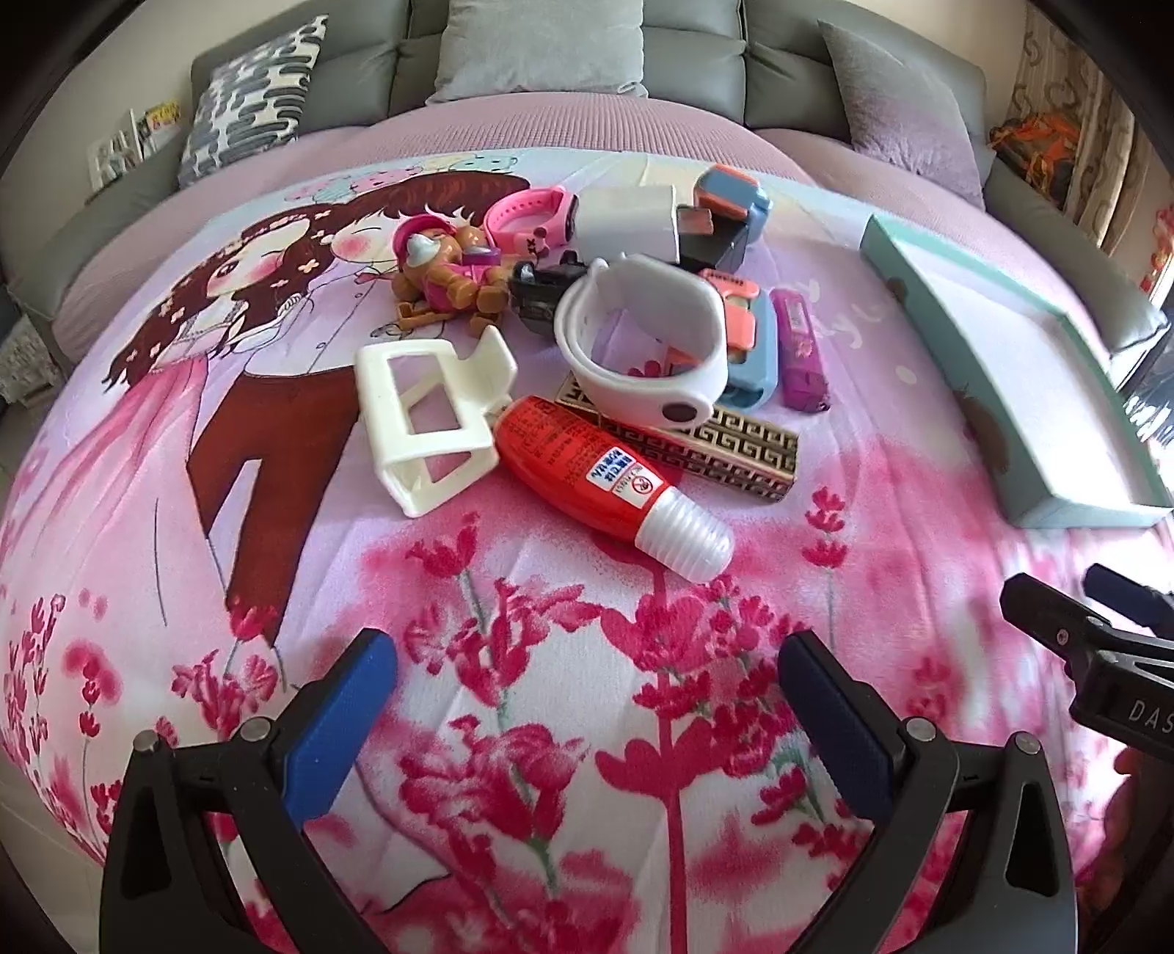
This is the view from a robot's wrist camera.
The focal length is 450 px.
The brown toy dog is where the patterned gold-and-black box at (743, 452) has to end up. Which way does it move, left or right?
Left
which direction does the red glue bottle need to be dragged to reach the purple lighter, right or left?
Right
Is the brown toy dog found to the left or right of the white ribbed cap at (679, 534) in this wrist-cam image?
Left
With fingers that open to 0.056 m, is the red glue bottle narrow enough for the gripper to close around it?
Yes
